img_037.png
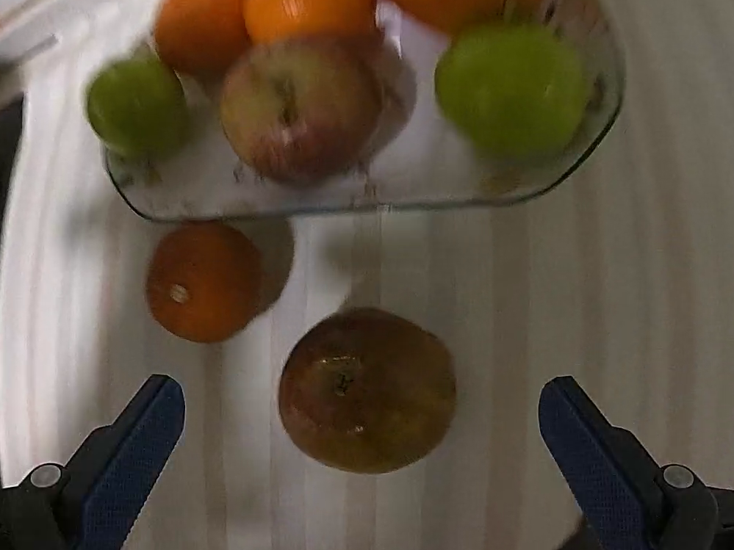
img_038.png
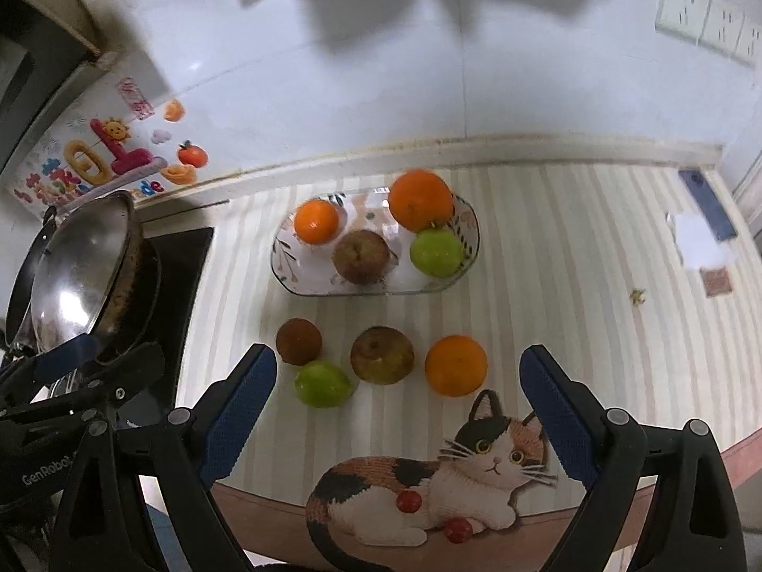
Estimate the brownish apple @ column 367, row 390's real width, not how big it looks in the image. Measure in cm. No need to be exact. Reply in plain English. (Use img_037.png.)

Maybe 6 centimetres.

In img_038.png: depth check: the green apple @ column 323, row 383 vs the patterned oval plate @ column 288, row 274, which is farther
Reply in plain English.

The patterned oval plate, it's more distant.

